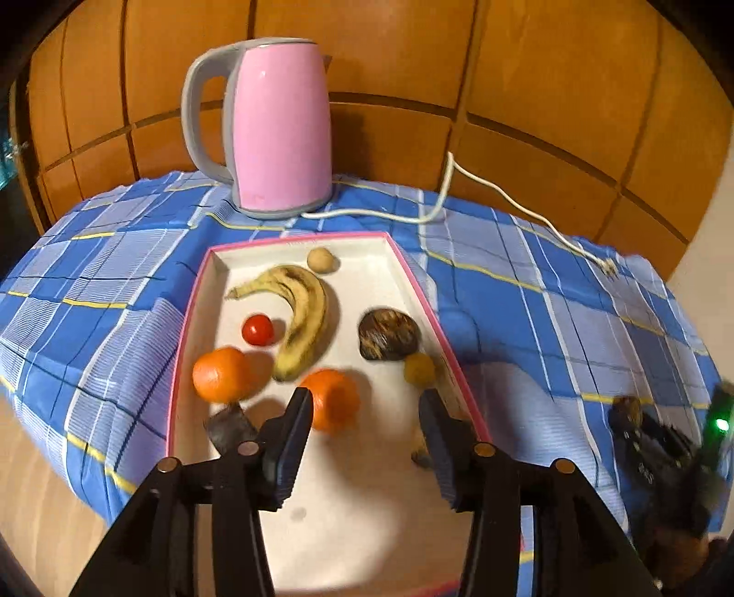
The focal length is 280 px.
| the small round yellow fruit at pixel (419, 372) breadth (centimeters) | 2 |
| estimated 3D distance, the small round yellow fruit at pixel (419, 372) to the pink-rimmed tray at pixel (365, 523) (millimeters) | 106 |
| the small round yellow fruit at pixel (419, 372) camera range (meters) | 0.19 |
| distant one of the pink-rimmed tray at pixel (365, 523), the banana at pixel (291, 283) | banana |
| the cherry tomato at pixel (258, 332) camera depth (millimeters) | 197 |
